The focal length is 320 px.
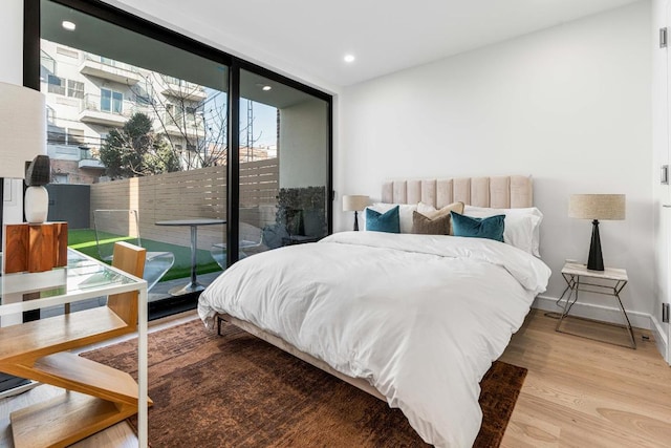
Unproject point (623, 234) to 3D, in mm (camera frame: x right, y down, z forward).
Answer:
(2438, 89, 2684)

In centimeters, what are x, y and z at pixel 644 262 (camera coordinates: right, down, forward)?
(254, 32, 261)

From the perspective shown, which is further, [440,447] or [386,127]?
[386,127]

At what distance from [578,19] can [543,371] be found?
3045 millimetres

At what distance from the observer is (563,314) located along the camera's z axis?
260 centimetres

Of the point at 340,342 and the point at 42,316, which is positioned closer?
the point at 340,342

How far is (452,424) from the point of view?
111cm

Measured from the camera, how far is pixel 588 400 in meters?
1.66

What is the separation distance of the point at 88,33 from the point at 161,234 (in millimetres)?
1690

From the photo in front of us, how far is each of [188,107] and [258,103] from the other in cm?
85

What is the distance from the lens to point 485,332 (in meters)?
1.43

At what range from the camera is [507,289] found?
6.08 feet

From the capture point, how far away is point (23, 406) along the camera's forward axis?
1618 mm

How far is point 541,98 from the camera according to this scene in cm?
304

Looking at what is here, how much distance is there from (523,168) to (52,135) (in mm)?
4012

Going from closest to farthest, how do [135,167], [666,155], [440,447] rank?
[440,447] < [666,155] < [135,167]

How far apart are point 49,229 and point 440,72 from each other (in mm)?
3797

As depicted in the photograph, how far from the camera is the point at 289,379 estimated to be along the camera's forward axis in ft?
6.12

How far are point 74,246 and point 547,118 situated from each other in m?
4.24

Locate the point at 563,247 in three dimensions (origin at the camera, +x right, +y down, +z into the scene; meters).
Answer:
(2.12, 0.21, 2.95)

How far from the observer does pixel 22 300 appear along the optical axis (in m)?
1.02

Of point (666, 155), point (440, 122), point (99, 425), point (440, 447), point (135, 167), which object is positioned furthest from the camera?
point (440, 122)

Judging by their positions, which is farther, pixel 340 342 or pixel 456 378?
pixel 340 342
